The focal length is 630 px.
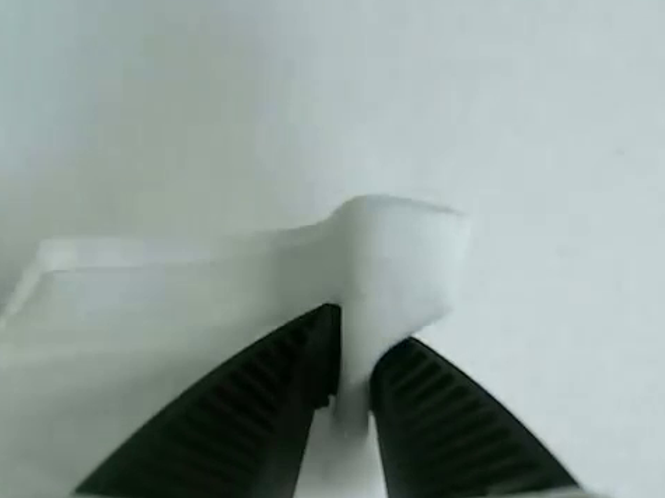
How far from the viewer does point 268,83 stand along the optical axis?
24.1 cm

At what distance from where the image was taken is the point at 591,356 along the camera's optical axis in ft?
0.746

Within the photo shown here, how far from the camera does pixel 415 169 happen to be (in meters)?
0.235

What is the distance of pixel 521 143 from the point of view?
0.760 ft

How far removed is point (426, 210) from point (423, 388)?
119mm

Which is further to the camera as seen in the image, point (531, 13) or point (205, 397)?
point (531, 13)

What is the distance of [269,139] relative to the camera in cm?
24.1

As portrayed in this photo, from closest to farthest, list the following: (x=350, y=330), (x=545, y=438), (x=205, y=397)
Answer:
1. (x=205, y=397)
2. (x=350, y=330)
3. (x=545, y=438)

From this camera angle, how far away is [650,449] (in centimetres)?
22.4

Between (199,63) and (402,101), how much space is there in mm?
79

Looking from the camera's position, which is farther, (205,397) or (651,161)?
(651,161)

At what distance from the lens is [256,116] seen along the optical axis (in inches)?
9.51

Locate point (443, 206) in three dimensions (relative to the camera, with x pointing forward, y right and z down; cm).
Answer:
(23.3, 4.1, -1.6)

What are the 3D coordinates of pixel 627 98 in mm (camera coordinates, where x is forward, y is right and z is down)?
(229, 110, -56)

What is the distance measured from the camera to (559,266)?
9.03 inches

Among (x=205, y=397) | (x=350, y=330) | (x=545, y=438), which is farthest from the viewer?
(x=545, y=438)

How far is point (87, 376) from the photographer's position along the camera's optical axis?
7.35 inches

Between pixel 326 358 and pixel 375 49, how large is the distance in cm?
14.8

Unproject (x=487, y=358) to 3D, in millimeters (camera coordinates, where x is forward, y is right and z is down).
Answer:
(231, 57, 41)

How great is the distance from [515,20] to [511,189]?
6.4 centimetres

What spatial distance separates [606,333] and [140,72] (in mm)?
201

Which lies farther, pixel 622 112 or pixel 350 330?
pixel 622 112

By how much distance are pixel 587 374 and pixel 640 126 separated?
0.310 feet
